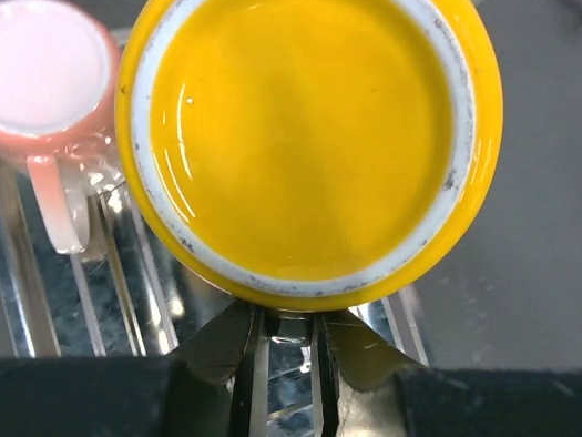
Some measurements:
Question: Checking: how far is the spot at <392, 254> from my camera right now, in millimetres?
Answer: 90

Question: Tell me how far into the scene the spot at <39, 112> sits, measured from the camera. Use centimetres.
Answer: 20.5

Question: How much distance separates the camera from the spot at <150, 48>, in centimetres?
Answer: 8.5

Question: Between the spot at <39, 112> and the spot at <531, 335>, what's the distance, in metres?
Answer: 0.375

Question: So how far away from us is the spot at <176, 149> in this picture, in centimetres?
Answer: 9.1

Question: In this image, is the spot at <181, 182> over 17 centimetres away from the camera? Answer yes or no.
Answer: no

